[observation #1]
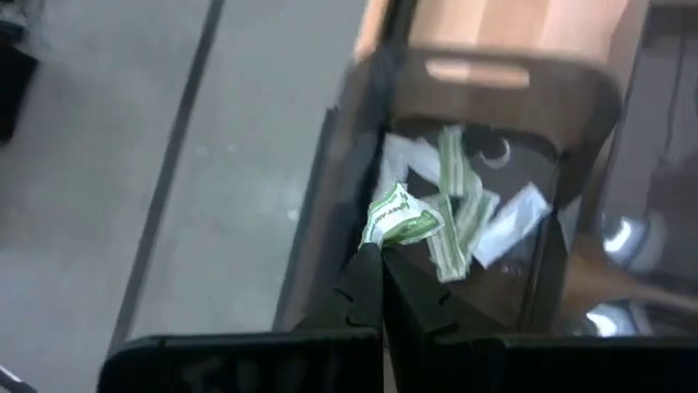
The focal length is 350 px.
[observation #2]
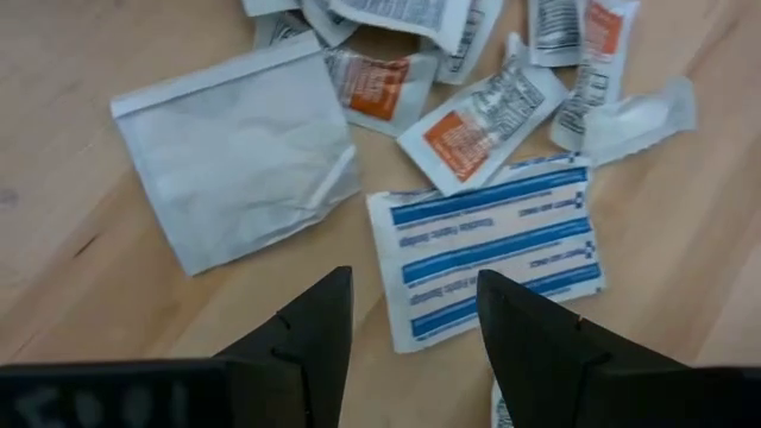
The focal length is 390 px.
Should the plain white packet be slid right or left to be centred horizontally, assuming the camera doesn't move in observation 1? left
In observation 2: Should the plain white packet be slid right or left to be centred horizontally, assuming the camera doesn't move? right
